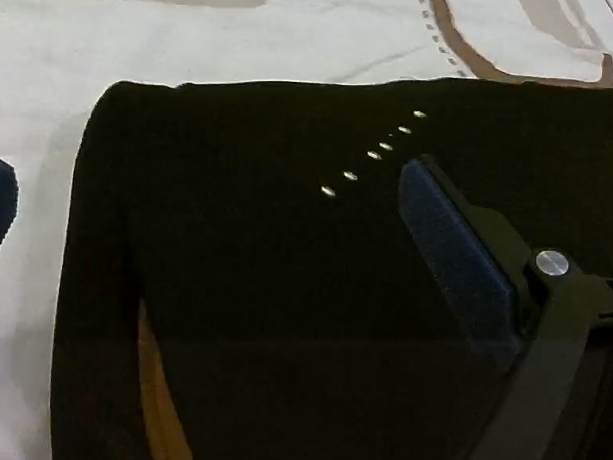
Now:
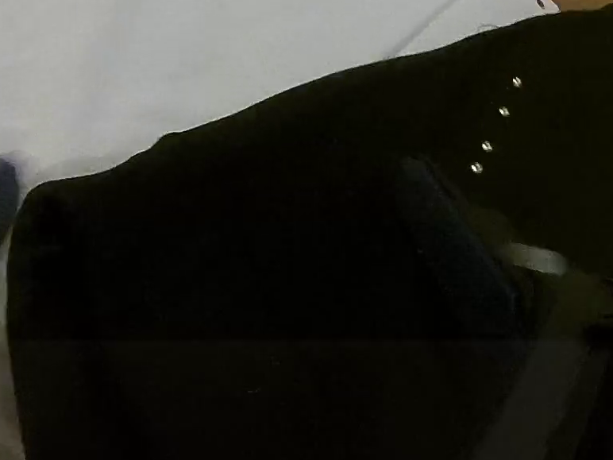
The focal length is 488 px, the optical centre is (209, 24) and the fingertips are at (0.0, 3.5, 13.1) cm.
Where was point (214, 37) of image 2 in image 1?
[216, 54]
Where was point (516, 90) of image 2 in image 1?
[418, 119]
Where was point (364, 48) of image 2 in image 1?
[312, 76]
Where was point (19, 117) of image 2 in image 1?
[88, 81]
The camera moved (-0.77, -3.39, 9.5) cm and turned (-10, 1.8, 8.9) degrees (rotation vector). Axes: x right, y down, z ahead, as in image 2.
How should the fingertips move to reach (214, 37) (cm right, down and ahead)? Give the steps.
Match in image 1: (216, 54)
Lens distortion: small
Without the rotation = (216, 54) rotated by (10, -1.8, -8.9) degrees = (199, -31)
Parallax in y = -31 − 37 = -68 px
Pixels from centre = -31 − 24 = -55 px
Depth = (focal length × move down − pixels from centre × move ahead) ÷ parallax = (488 × (-3.39) − (-55) × 9.5) ÷ (-68) = (-1654.32 − (-522.5)) ÷ (-68) = -1131.82 ÷ (-68) = 16.6 cm
Right of the camera = (x − centre x) × depth ÷ focal length = (214 − 209) × 16.6 ÷ 488 = 0.2 cm
Down from the camera = (y − centre y) × depth ÷ focal length = (37 − 24) × 16.6 ÷ 488 = 0.4 cm
From the fingertips = (right, down, depth) − fingertips = (0.2, 0.4, 16.6) − (0.0, 3.5, 13.1) = (0.2, -3.1, 3.5) cm
Between the fingers? no
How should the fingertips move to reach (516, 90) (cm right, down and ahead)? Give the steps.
Match in image 1: (418, 119)
Lens distortion: too large to triangulate
Depth ≈ 14.8 cm
Right of the camera ≈ 11.0 cm
Down from the camera ≈ 2.3 cm
From the fingertips = (right, down, depth) − fingertips = (11.0, 2.3, 14.8) − (0.0, 3.5, 13.1) = (11.0, -1.2, 1.7) cm
Between the fingers? no
